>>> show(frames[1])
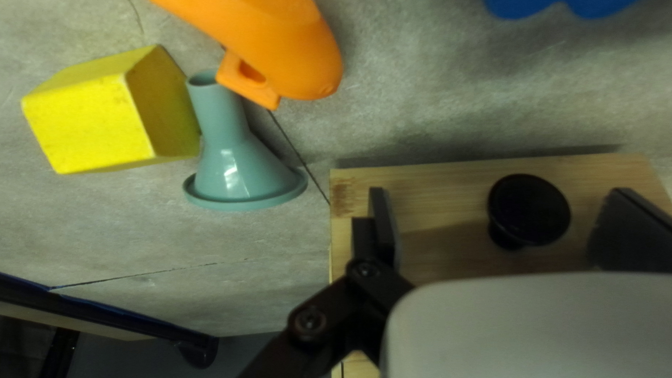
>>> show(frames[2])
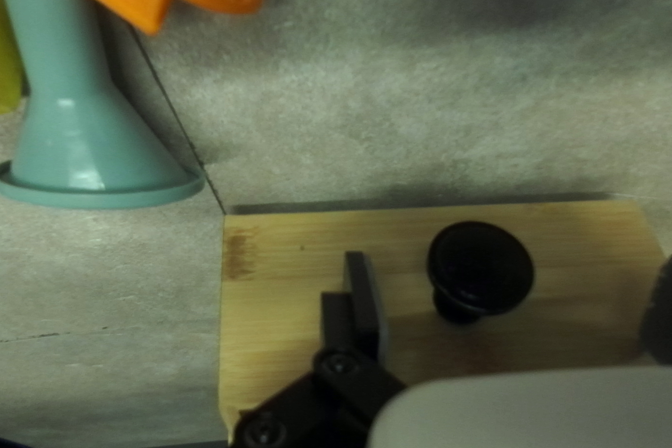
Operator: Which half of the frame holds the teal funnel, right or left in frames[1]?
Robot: Left.
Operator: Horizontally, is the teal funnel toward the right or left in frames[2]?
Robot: Left.
